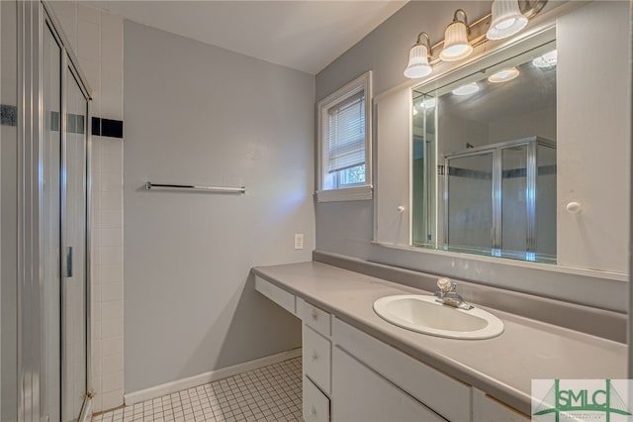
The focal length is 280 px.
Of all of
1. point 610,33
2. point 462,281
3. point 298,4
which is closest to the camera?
point 610,33

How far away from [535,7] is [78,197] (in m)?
2.20

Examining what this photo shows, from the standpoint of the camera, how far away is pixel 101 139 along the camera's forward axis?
1.63m

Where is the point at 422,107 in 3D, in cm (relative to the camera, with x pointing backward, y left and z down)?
(-153, -58, -57)

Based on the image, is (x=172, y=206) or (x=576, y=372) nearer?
(x=576, y=372)

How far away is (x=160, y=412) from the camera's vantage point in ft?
5.43

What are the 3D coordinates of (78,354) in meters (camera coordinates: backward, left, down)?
(-1.44, 1.23, 0.74)

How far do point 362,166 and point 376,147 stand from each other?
21 cm

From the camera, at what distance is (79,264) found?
1.46m

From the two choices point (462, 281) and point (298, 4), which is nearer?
point (462, 281)

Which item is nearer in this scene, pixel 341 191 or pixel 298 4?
pixel 298 4

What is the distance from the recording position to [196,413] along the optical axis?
165 cm

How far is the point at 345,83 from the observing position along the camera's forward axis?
2.08 metres

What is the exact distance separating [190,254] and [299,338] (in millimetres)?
1133

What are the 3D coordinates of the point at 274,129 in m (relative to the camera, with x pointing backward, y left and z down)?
(-2.21, 0.33, -0.65)

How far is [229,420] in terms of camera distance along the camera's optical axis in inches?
62.7

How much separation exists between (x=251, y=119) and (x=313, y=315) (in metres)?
1.49

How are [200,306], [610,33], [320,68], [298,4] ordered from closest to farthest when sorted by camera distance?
[610,33] → [298,4] → [200,306] → [320,68]

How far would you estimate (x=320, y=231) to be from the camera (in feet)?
7.66

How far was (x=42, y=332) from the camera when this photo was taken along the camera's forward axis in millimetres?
965

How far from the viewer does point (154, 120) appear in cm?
178

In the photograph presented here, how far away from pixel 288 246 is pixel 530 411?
71.2 inches

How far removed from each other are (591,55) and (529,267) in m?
0.75
